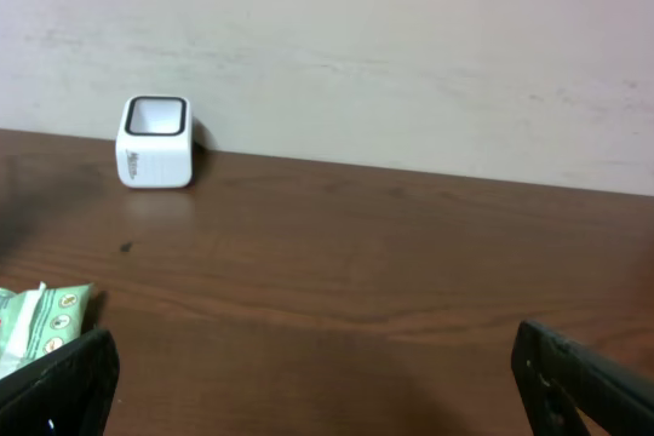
* **required lateral move for the green packet:** left
* **the green packet z distance from camera:** 26.4 cm
